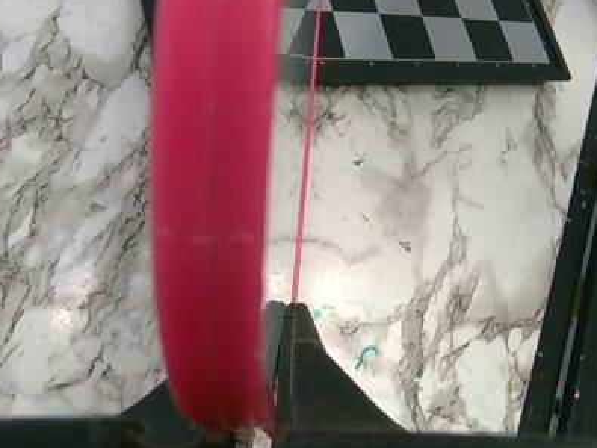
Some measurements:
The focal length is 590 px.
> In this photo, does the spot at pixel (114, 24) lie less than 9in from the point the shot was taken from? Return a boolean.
False
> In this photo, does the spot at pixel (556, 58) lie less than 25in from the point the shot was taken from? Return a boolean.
True
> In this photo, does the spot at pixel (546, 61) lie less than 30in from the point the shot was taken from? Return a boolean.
True
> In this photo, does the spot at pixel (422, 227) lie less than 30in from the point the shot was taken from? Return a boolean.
True
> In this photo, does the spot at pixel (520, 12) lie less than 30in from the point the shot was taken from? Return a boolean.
True
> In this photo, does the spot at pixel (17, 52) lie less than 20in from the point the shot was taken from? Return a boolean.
True
